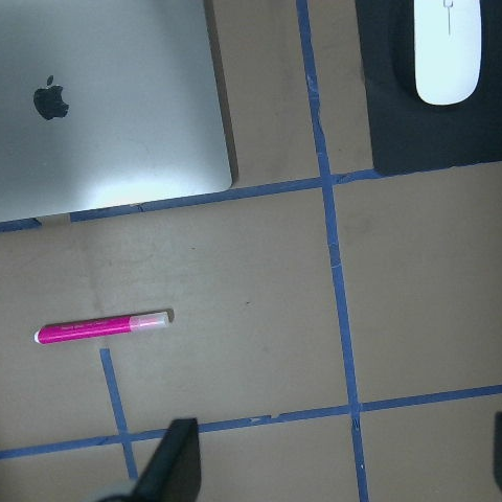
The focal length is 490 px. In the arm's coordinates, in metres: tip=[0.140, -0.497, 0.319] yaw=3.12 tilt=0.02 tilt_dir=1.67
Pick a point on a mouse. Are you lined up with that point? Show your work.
Mouse: pixel (448, 52)
Where the gripper would land: (320, 269)
Gap right in the image ≈ 0.113 m
Gap up in the image ≈ 0.191 m
Image right, in the arm's axes = (cos(yaw), sin(yaw)) = (cos(3.12), sin(3.12)) = (-1.000, 0.022)
Image up, in the arm's axes = (-sin(yaw), cos(yaw)) = (-0.022, -1.000)
Move = gap right × image right + gap up × image up = 0.113 × (-1.000, 0.022) + 0.191 × (-0.022, -1.000) = (-0.117, -0.189) m
New position = tip + move = (0.140, -0.497) + (-0.117, -0.189) = (0.023, -0.686) m
Length of the move = √((-0.117)² + (-0.189)²) = 0.222 m
Lined up (within 0.02 m)? 0.222 ≥ 0.02, so no
